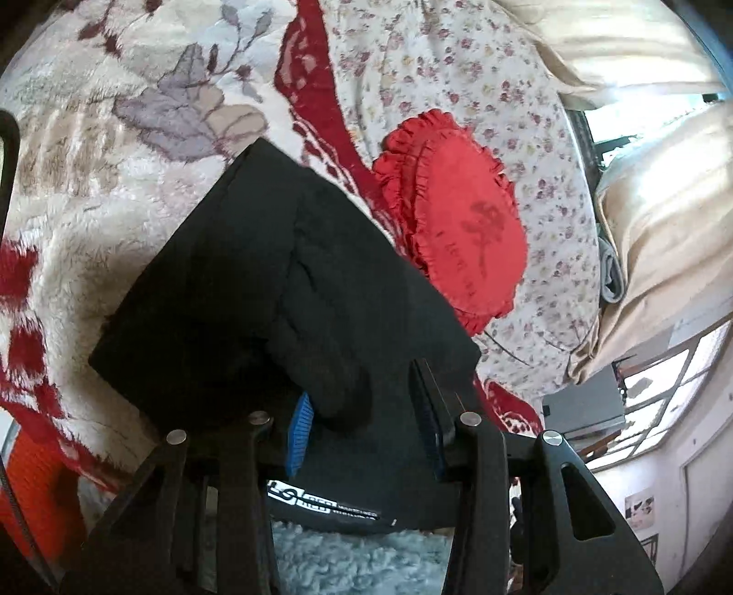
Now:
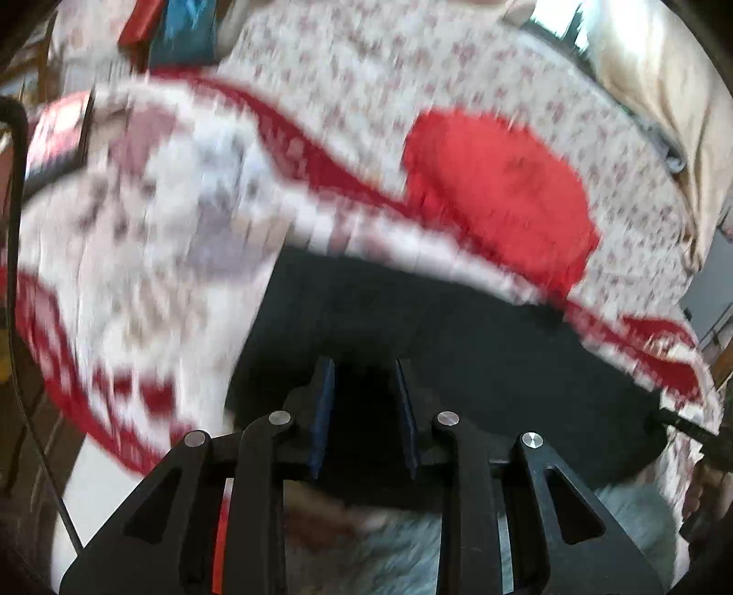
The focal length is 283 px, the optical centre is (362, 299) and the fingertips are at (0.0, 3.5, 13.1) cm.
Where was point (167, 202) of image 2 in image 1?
[157, 28]
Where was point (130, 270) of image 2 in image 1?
[69, 79]
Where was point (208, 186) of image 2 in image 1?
[205, 41]
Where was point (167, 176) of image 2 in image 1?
[181, 3]
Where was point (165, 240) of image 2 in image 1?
[122, 68]
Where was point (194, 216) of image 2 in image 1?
[169, 61]
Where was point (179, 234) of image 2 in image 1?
[141, 70]
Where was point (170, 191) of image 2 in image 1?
[168, 19]
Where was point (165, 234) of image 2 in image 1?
[128, 62]
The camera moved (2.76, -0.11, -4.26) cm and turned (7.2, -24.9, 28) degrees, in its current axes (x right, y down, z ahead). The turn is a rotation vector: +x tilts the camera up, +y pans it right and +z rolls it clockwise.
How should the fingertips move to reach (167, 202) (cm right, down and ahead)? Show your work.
Match in image 1: (157, 28)
Lens distortion: too large to triangulate
Estimated depth: about 19.8 cm
Right of the camera: about -17.5 cm
Down from the camera: about -8.7 cm
From the fingertips = (right, down, depth) - fingertips = (-17.5, -8.7, 19.8) - (0.0, 3.5, 13.1) = (-17.5, -12.2, 6.7) cm
Between the fingers? no
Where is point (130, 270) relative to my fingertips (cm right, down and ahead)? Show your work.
Match in image 1: (69, 79)
Lens distortion: too large to triangulate
Estimated depth: about 16.4 cm
Right of the camera: about -18.0 cm
Down from the camera: about -2.3 cm
From the fingertips = (right, down, depth) - fingertips = (-18.0, -2.3, 16.4) - (0.0, 3.5, 13.1) = (-18.0, -5.8, 3.3) cm
Between the fingers? no
